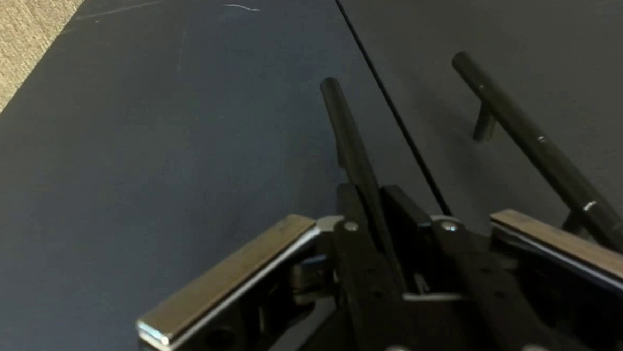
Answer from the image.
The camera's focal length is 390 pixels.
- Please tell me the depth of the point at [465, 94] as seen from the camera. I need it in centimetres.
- Approximately 24.8 centimetres.
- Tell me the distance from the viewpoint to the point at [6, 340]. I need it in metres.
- Roughly 0.178 metres from the viewpoint.
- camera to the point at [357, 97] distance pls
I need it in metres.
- It's 0.268 metres away.
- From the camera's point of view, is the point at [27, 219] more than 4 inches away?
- Yes
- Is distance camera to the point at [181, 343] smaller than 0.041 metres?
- No
